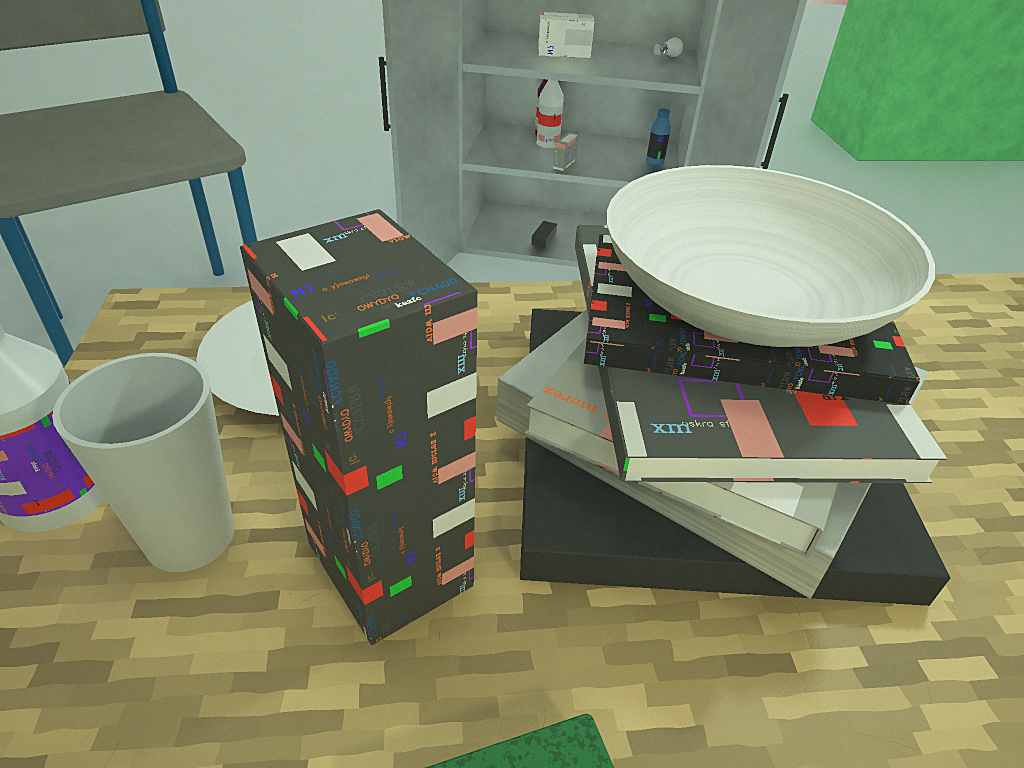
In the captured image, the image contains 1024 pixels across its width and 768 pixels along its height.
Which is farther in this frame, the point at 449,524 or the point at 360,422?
the point at 449,524

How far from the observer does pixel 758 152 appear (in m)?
1.406

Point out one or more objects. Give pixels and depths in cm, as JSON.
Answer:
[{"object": "bowl", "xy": [767, 254], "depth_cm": 45.3}, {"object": "cup", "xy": [160, 468], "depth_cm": 34.6}]

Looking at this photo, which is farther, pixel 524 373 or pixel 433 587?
pixel 524 373

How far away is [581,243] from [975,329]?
15.37 inches

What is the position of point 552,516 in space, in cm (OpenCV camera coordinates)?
(2.4, 7.7, 41.3)

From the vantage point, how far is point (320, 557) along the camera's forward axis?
16.11 inches

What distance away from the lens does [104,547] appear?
0.418m

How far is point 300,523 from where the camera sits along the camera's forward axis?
1.435 feet

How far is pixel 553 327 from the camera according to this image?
0.556 metres

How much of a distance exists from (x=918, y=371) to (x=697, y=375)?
0.615 feet

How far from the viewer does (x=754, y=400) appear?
0.379m

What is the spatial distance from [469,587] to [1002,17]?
283.0 cm

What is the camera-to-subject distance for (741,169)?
0.459m

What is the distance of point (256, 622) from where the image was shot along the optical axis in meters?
0.385

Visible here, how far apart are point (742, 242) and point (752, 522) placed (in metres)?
0.192

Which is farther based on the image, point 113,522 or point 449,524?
point 113,522

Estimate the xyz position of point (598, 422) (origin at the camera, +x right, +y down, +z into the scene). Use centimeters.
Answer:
(4.7, 2.1, 38.7)
